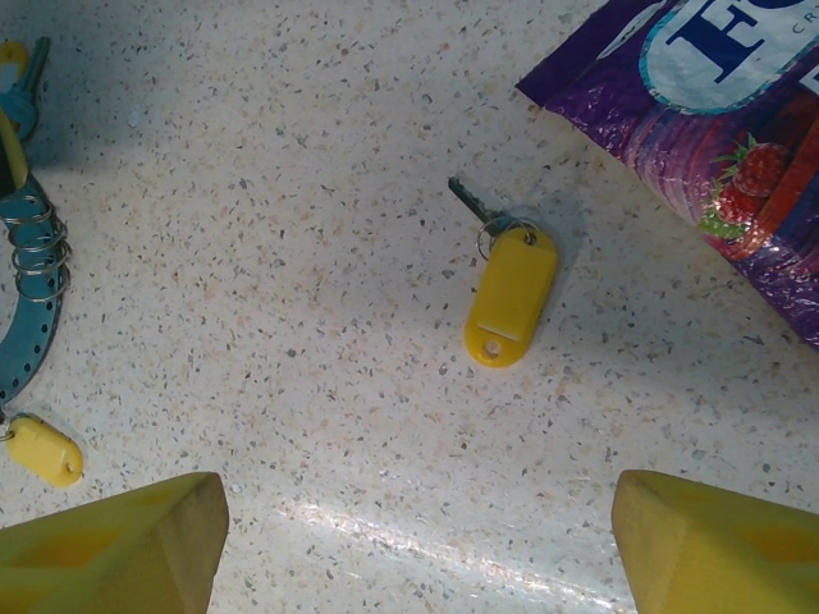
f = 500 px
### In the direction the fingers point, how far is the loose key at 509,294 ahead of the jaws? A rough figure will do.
8 centimetres ahead.

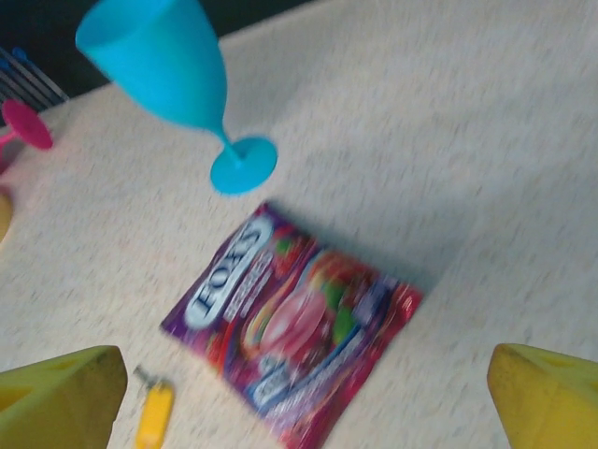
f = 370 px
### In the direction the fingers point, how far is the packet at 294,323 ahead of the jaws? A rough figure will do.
11 centimetres ahead.

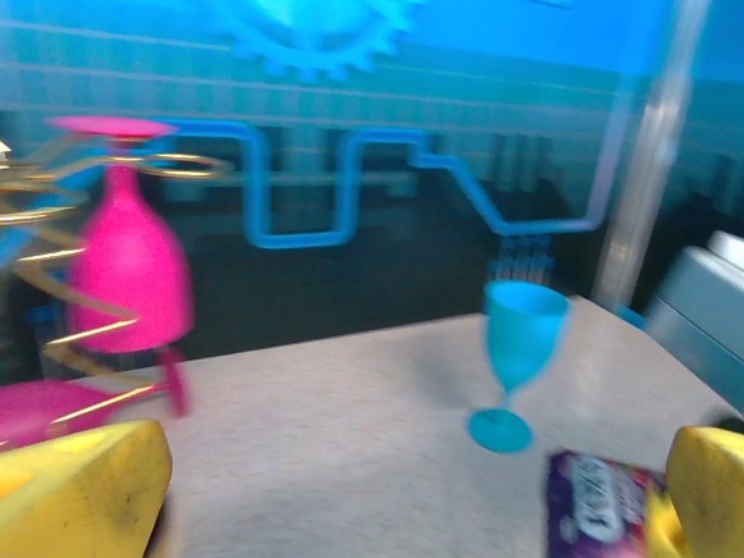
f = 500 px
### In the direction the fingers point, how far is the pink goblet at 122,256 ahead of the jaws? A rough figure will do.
26 centimetres ahead.

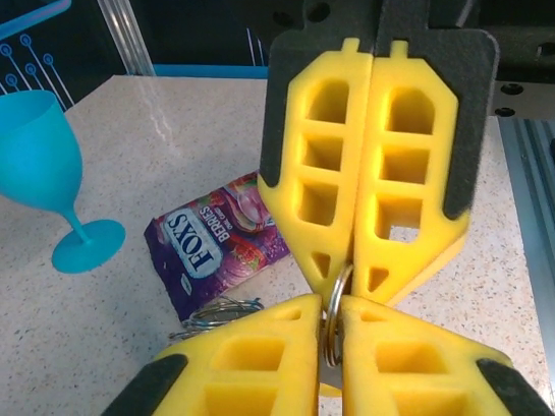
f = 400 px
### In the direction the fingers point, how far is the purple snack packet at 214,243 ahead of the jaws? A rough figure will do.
24 centimetres ahead.

